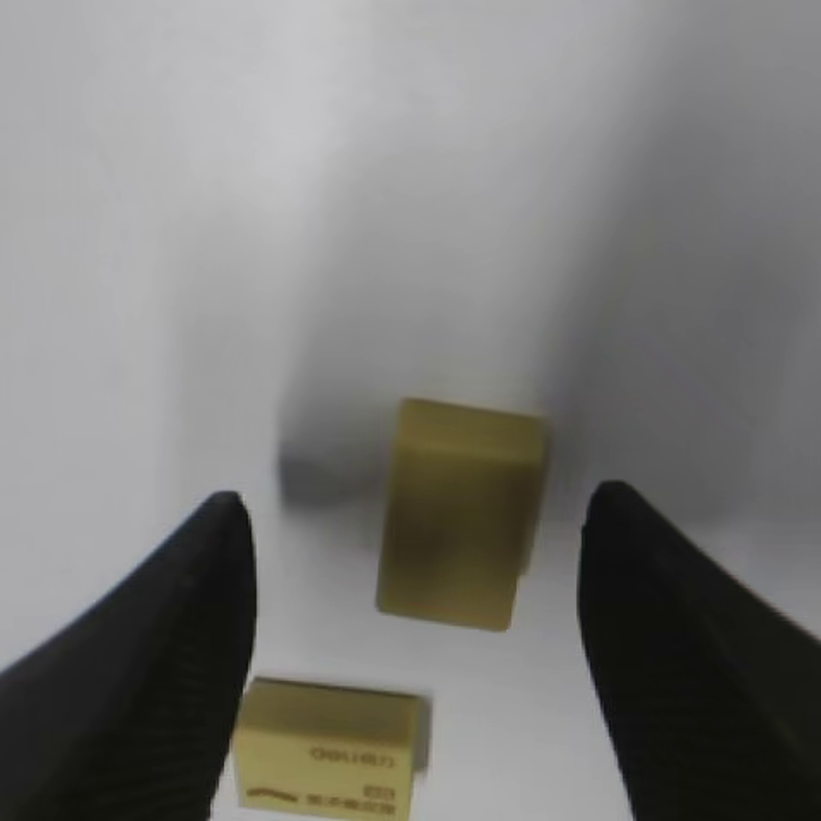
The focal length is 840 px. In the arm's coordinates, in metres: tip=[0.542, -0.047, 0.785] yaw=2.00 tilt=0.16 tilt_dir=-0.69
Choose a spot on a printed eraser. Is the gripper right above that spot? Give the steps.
Printed eraser: pixel (334, 750)
Where the gripper would land: (421, 547)
Offset right in the image ≈ -0.015 m
Offset up in the image ≈ -0.046 m
Image right, in the arm's axes = (cos(yaw), sin(yaw)) = (cos(2.00), sin(2.00)) = (-0.416, 0.909)
Image up, in the arm's axes = (-sin(yaw), cos(yaw)) = (-0.909, -0.416)
Move = offset right × image right + offset up × image up = -0.015 × (-0.416, 0.909) + (-0.046) × (-0.909, -0.416) = (0.048, 0.006) m
New position = tip + move = (0.542, -0.047) + (0.048, 0.006) = (0.590, -0.041) m
Distance to move = √(0.048² + 0.006²) = 0.048 m
Lined up (within 0.02 m)? 0.048 ≥ 0.02, so no
